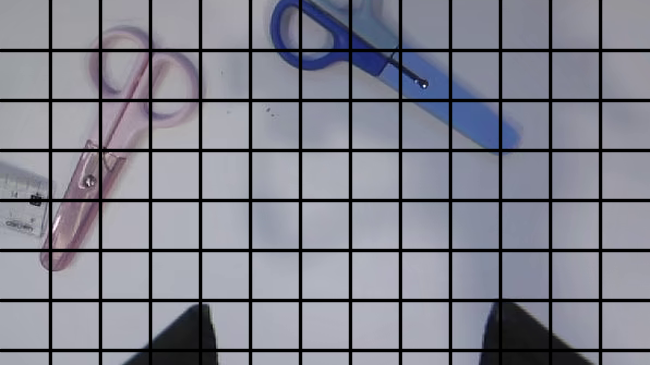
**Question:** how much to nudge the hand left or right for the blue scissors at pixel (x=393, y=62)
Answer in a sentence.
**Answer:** Relative to the jaws, the side-to-side position of the blue scissors at pixel (x=393, y=62) is 24 mm to the right.

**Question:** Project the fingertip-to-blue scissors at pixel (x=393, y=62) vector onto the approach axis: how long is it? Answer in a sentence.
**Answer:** Along the tool axis, the blue scissors at pixel (x=393, y=62) sit beyond the tool tip by 140 mm.

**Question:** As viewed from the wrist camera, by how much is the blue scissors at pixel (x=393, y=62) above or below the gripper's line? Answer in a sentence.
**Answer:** The vertical component of the blue scissors at pixel (x=393, y=62)'s offset from the gripper axis, in the wrist image, is 33 mm up.

